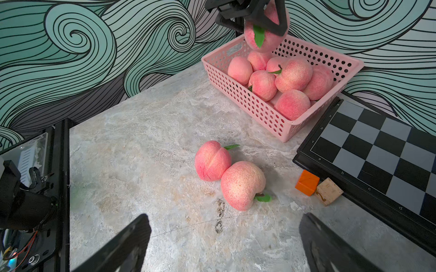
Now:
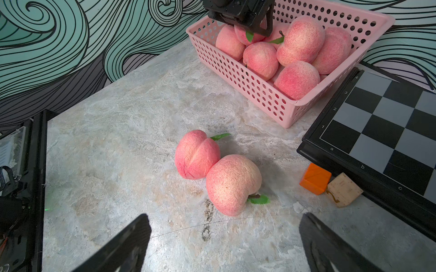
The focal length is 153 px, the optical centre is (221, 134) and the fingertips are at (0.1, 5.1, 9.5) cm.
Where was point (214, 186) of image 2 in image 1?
[229, 185]
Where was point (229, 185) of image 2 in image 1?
[242, 184]
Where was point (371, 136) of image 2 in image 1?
[349, 150]
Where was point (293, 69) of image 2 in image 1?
[290, 95]
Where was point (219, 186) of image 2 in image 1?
[233, 184]
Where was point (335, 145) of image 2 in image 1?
[322, 156]
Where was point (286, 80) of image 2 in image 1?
[286, 104]
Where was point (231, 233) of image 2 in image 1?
[239, 226]
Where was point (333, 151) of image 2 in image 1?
[321, 160]
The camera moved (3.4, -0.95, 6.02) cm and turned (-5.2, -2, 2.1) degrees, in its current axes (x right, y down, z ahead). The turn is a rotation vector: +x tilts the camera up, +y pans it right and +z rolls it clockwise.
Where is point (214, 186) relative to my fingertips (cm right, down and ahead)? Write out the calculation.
In image 1: (229, 185)
Lens distortion: small
With the camera's turn undone = (229, 185) rotated by (5.2, 2, -2.1) degrees = (236, 170)
Disparity in x = 236 − 214 = 22 px
Pixels from centre = 236 − 221 = 15 px
Depth = (focal length × move right − pixels from centre × move ahead) ÷ disparity = (153 × 3.4 − 15 × 6.02) ÷ 22 = (520.2 − 90.3) ÷ 22 = 429.9 ÷ 22 = 19.5 cm
Right of the camera ≈ -1.0 cm
Down from the camera ≈ 6.2 cm
Offset = (right, down, depth) − fingertips = (-1.0, 6.2, 19.5) − (0.1, 5.1, 9.5) = (-1.1, 1.1, 10.0) cm
Between the fingers? no
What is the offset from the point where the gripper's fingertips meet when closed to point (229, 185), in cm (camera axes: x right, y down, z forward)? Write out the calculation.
In image 1: (242, 184)
Lens distortion: small
With the camera's turn undone = (242, 184) rotated by (5.2, 2, -2.1) degrees = (248, 168)
Disparity in x = 248 − 229 = 19 px
Pixels from centre = 248 − 221 = 27 px
Depth = (focal length × move right − pixels from centre × move ahead) ÷ disparity = (153 × 3.4 − 27 × 6.02) ÷ 19 = (520.2 − 162.54) ÷ 19 = 357.66 ÷ 19 = 18.8 cm
Right of the camera ≈ 1.0 cm
Down from the camera ≈ 5.9 cm
Offset = (right, down, depth) − fingertips = (1.0, 5.9, 18.8) − (0.1, 5.1, 9.5) = (0.9, 0.8, 9.3) cm
Between the fingers? no
